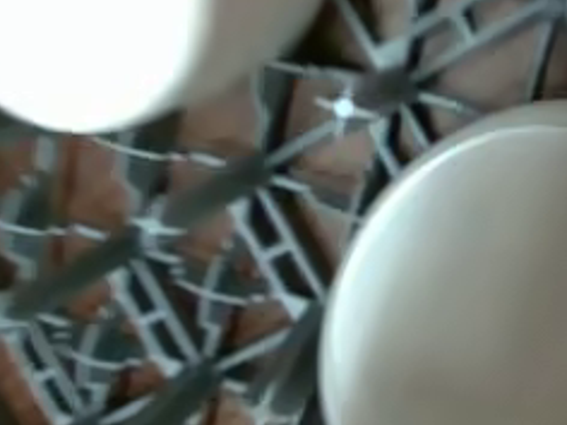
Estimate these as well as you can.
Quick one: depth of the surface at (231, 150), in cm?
~25.9 cm.

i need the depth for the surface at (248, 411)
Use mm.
~279 mm.

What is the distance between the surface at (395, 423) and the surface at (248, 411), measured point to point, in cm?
~12.2 cm.

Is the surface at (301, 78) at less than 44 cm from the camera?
Yes.

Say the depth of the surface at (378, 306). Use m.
~0.174 m.

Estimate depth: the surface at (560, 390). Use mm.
~147 mm.

